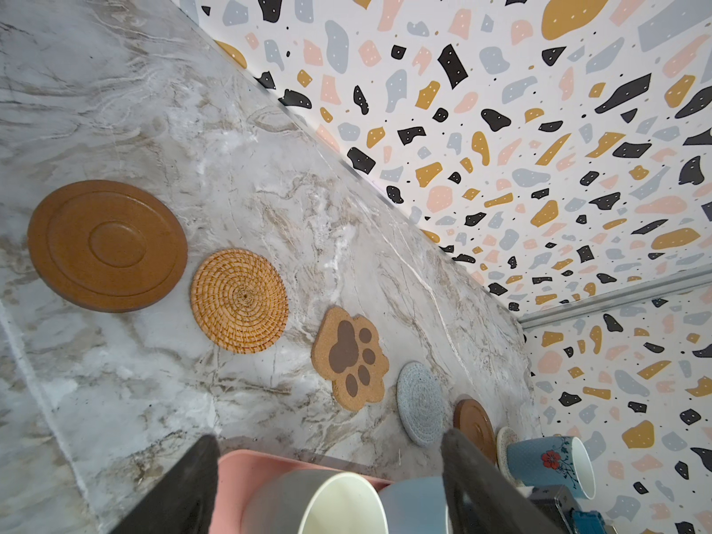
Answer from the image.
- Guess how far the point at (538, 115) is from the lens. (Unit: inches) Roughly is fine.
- About 20 in.
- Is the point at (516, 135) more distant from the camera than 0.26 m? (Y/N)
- Y
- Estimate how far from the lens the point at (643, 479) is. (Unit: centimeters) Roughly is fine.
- Roughly 62 cm.
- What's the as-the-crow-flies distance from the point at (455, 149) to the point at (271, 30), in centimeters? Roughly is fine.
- Straight line: 34 cm.
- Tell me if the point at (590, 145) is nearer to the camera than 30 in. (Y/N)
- Y
